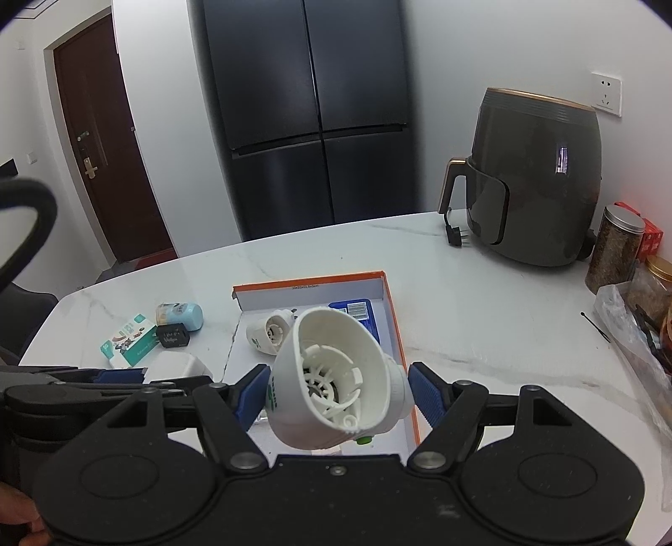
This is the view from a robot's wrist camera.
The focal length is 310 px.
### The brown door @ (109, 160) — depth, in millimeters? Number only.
1752

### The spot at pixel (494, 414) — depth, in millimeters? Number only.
83

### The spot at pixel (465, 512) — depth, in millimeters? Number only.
41

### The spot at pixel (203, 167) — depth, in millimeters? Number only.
1194

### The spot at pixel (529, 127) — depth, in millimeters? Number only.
356

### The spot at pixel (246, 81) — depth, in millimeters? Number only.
1039

